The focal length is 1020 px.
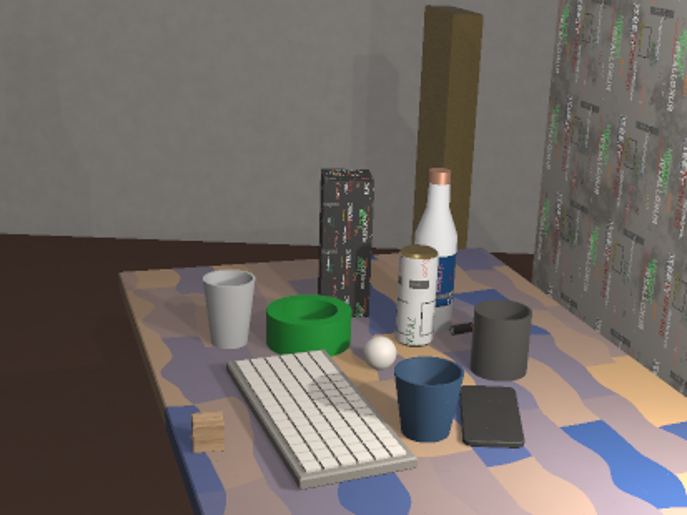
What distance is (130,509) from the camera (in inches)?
101.99

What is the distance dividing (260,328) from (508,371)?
0.36 metres

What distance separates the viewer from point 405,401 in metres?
1.14

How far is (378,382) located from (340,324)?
0.11 m

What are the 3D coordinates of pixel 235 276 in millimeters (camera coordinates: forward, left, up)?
(1409, 143, -26)

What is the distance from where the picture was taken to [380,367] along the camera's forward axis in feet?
4.33

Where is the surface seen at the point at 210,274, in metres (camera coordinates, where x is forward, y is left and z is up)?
(1.395, 0.174, -0.024)

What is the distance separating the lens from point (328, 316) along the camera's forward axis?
1431mm

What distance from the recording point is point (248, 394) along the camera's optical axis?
1.23 m

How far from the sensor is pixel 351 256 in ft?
4.83

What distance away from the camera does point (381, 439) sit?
1.12m

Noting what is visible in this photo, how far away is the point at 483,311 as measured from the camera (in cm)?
134.4

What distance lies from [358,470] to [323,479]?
0.04 metres

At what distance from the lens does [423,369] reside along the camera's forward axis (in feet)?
3.90

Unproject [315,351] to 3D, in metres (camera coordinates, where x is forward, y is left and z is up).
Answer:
(1.343, 0.035, -0.122)
